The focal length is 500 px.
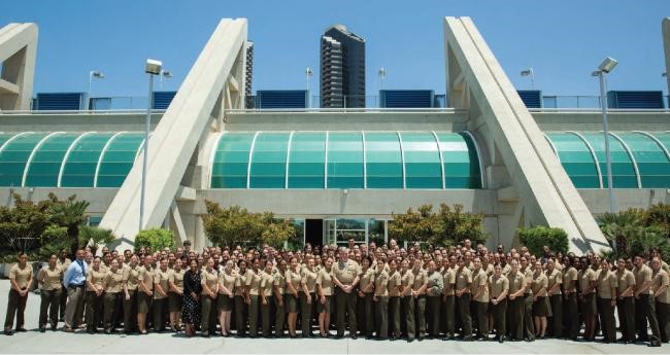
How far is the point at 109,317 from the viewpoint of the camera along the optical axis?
1234 cm

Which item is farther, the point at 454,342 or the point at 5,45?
the point at 5,45

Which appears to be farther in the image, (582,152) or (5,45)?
(5,45)

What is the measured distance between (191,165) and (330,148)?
8.97 m

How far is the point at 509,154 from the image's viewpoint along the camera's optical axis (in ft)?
85.6

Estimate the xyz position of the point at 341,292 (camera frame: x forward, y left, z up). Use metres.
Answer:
(12.18, -0.16, -2.84)

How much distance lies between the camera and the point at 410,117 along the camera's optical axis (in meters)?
37.1

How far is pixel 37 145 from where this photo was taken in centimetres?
3281

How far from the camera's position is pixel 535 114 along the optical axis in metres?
35.7

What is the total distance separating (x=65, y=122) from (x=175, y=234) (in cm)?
1588

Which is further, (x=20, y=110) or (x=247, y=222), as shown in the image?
(x=20, y=110)

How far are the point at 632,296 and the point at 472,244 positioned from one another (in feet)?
38.0

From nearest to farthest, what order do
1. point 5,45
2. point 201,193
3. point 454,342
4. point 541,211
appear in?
point 454,342
point 541,211
point 201,193
point 5,45

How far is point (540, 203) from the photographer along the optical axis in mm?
22438

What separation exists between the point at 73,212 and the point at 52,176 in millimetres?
11707

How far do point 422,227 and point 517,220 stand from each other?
7498 mm

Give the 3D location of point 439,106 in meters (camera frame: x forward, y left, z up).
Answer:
(41.94, -8.85, 6.02)

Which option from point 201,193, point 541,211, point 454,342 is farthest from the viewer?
point 201,193

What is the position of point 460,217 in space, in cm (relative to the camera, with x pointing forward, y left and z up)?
(2266, -573, -184)

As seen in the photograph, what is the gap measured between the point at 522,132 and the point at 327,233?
12.7m

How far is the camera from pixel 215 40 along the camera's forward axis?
36750 mm

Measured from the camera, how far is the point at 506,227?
29625 mm

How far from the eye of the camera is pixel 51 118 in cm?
3738
